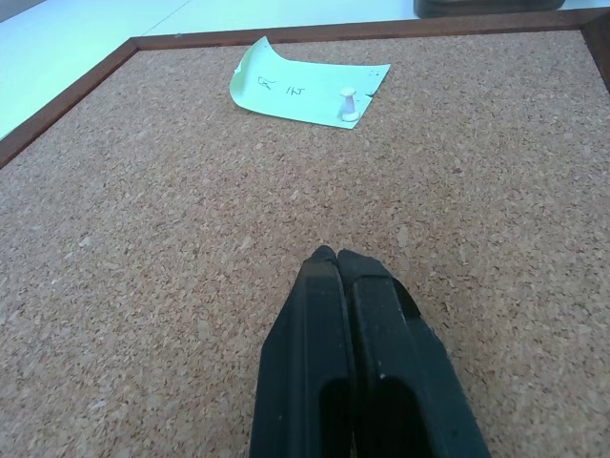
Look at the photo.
The image puts the point at (61, 274) at a depth of 12.6 cm.
In this photo, of the note at (305, 80) and the point at (433, 277), the more distant one is the note at (305, 80).
Of the point at (142, 412) and the white pushpin at (351, 102), the more distant from the viewpoint is the white pushpin at (351, 102).
In the depth comparison of the point at (556, 334) and the point at (116, 295), the closer one is the point at (556, 334).
